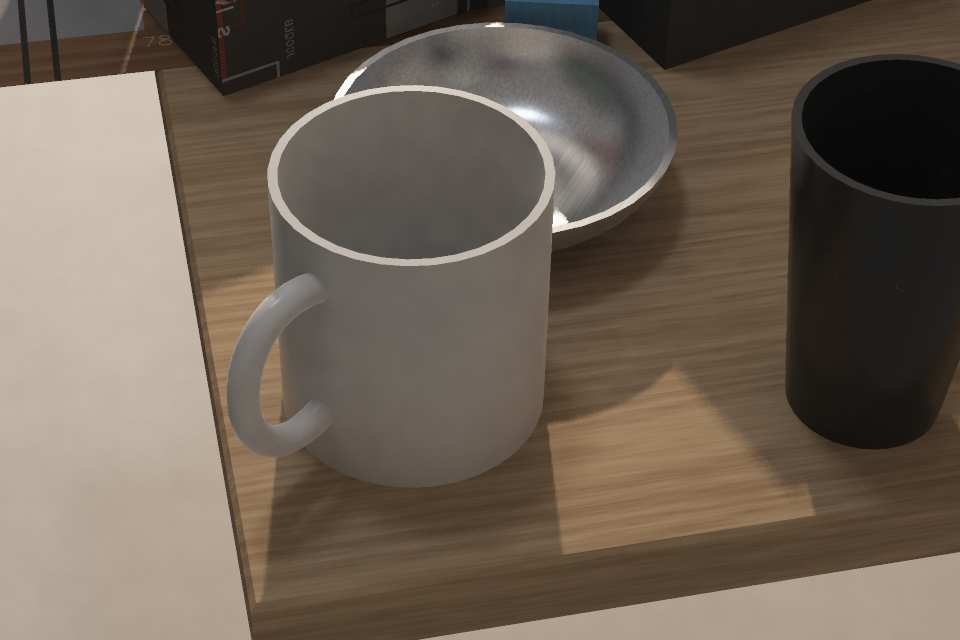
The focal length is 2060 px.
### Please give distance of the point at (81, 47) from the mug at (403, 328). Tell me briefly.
Straight line: 11.1 inches.

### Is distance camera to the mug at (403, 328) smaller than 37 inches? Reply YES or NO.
YES

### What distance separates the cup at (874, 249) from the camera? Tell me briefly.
Depth: 23.8 inches.

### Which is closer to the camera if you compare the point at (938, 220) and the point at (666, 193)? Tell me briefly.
Closer: the point at (938, 220)

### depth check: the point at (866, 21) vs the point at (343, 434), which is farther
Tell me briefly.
It's the point at (866, 21).

